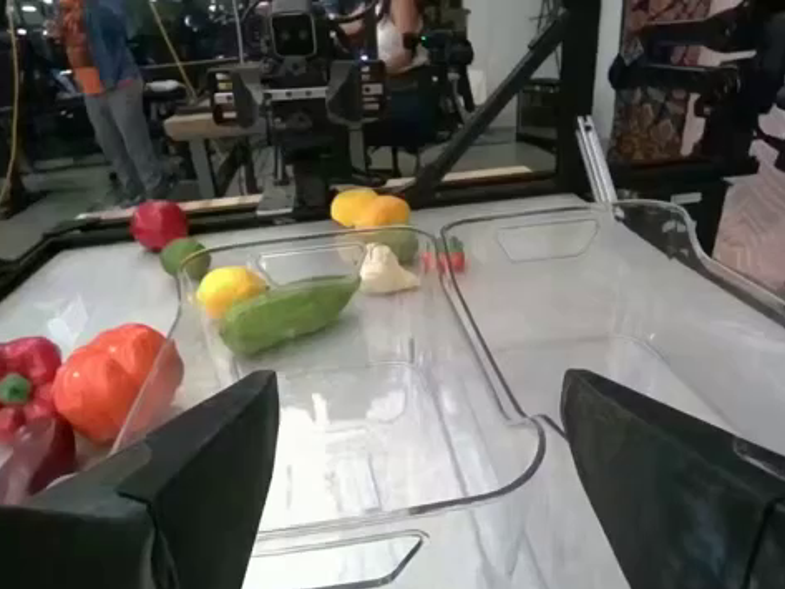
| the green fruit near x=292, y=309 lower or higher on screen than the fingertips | higher |
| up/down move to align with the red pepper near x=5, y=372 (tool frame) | down: 0.110 meters |
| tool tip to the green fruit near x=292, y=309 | 0.344 meters |
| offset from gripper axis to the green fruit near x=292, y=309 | left: 0.076 meters; down: 0.101 meters |
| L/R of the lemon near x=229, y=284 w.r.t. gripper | left |
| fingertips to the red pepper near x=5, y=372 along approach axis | 0.223 meters |
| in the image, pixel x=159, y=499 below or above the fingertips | below |
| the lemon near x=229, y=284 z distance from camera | 0.473 meters |
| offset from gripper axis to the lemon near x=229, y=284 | left: 0.135 meters; down: 0.090 meters |
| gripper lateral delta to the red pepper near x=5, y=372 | left: 0.256 meters |
